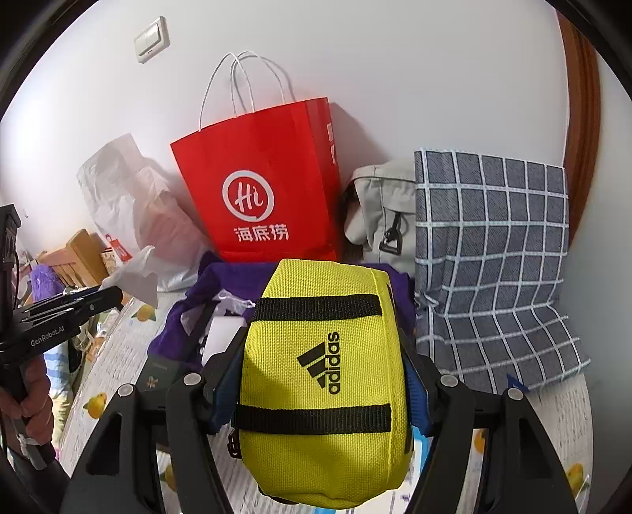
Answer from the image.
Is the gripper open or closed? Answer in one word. Open
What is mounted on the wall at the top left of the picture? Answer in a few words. A light switch
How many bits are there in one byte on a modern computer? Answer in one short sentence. There are eight bits in one byte.
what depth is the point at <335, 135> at 36.3 cm
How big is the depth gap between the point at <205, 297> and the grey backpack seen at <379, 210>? 6.8 cm
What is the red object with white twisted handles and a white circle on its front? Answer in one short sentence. It is a paper shopping bag.
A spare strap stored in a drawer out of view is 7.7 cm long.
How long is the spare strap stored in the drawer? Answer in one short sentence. The spare strap is 7.7 cm long.
